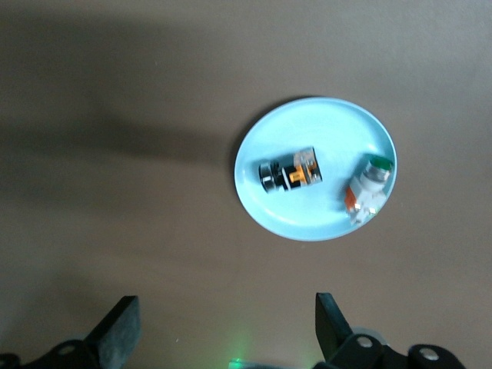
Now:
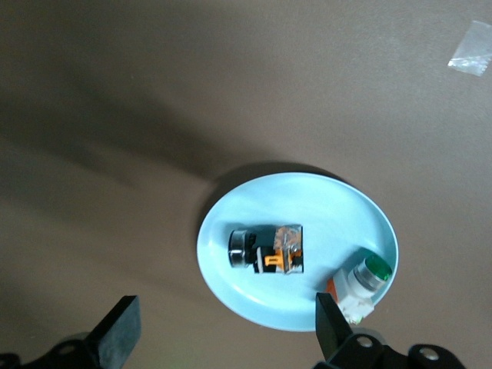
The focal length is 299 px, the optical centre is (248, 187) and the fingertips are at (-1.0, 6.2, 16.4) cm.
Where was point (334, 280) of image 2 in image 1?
[350, 186]
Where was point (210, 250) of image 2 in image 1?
[246, 188]
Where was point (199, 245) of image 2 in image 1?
[237, 185]
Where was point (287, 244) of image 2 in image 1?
[304, 161]
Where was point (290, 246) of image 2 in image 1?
[306, 161]
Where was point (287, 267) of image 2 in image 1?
[308, 179]
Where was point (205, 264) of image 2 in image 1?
[246, 200]
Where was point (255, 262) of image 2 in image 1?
[283, 182]
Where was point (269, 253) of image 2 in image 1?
[292, 170]
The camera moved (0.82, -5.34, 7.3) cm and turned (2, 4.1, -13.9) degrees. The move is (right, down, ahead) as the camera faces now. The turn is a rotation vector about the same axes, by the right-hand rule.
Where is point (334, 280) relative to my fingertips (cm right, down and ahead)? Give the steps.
In image 1: (350, 186)
Lens distortion: small
Without the rotation = (350, 186) rotated by (-2, -4.1, 13.9) degrees = (323, 218)
Parallax in y = 218 − 280 = -62 px
Pixels from centre = 218 − 187 = 31 px
Depth = (focal length × move down − pixels from centre × move ahead) ÷ parallax = (299 × (-5.34) − 31 × 7.3) ÷ (-62) = (-1596.66 − 226.3) ÷ (-62) = -1822.96 ÷ (-62) = 29.4 cm
Right of the camera ≈ 8.6 cm
Down from the camera ≈ 9.3 cm
Offset = (right, down, depth) − fingertips = (8.6, 9.3, 29.4) − (-1.0, 6.2, 16.4) = (9.6, 3.1, 13.0) cm
Is that point where the fingertips would close? no
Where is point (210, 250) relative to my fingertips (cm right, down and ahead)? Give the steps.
In image 1: (246, 188)
Lens distortion: small
Without the rotation = (246, 188) rotated by (-2, -4.1, 13.9) degrees = (223, 195)
Parallax in y = 195 − 250 = -55 px
Pixels from centre = 195 − 187 = 8 px
Depth = (focal length × move down − pixels from centre × move ahead) ÷ parallax = (299 × (-5.34) − 8 × 7.3) ÷ (-55) = (-1596.66 − 58.4) ÷ (-55) = -1655.06 ÷ (-55) = 30.1 cm
Right of the camera = (x − centre x) × depth ÷ focal length = (210 − 248) × 30.1 ÷ 299 = -3.8 cm
Down from the camera = (y − centre y) × depth ÷ focal length = (250 − 187) × 30.1 ÷ 299 = 6.3 cm
Offset = (right, down, depth) − fingertips = (-3.8, 6.3, 30.1) − (-1.0, 6.2, 16.4) = (-2.8, 0.1, 13.7) cm
Is that point where the fingertips would close? no
